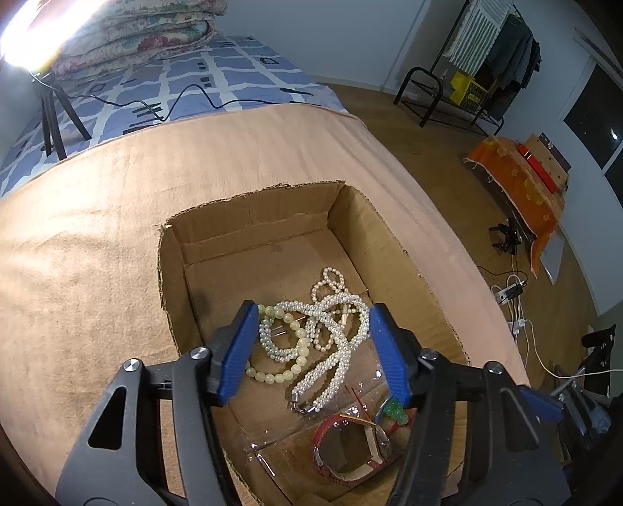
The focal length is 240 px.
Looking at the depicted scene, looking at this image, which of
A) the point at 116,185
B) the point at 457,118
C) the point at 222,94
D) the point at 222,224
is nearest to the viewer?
the point at 222,224

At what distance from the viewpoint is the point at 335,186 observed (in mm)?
212

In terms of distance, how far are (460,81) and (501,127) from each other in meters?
1.09

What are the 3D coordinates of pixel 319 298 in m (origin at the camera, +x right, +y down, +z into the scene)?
(0.006, 0.046, 0.208)

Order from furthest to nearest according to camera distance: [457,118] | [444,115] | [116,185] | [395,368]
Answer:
1. [457,118]
2. [444,115]
3. [116,185]
4. [395,368]

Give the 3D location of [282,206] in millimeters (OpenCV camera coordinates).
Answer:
(-25, -35, 205)

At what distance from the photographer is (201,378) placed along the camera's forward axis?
0.06 metres

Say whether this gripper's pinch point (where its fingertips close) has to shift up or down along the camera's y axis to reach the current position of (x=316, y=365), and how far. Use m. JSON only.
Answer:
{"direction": "down", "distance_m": 0.061}

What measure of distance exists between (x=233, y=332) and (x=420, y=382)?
0.07 meters

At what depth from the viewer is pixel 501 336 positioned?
246 mm

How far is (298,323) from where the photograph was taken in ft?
0.59

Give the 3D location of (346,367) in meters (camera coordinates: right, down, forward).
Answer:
(0.027, 0.096, 0.172)

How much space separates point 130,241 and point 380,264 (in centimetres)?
24.6

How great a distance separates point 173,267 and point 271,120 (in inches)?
11.92

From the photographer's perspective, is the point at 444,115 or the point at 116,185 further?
the point at 444,115

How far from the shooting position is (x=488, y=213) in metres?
1.05

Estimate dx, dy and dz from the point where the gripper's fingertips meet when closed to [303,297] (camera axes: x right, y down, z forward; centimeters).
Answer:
(-0.8, 0.9, 7.6)

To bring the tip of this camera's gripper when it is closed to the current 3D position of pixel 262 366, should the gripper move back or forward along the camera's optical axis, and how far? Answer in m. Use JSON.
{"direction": "forward", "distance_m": 0.036}

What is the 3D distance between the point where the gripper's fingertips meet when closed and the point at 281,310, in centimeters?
5.7

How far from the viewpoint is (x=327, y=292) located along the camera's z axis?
0.21 metres

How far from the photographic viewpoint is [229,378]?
0.07 metres

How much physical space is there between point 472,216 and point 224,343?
122.2 cm

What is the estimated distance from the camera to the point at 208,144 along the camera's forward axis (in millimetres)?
290

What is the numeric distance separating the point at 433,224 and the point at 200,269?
30.5cm

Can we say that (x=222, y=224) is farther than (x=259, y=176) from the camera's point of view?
No

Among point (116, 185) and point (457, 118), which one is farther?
point (457, 118)

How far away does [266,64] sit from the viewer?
60.8cm
